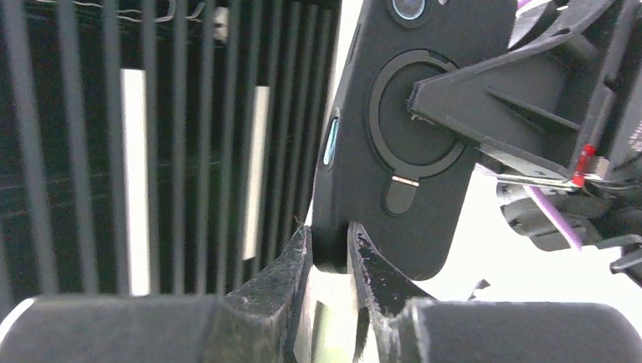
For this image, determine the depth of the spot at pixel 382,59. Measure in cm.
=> Its depth is about 15.0 cm.
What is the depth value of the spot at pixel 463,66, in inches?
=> 6.4 in or so.
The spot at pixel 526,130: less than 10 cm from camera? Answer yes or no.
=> No.
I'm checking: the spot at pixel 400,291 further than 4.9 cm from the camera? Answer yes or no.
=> Yes.
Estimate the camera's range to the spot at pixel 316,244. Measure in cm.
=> The spot at pixel 316,244 sits about 14.7 cm away.
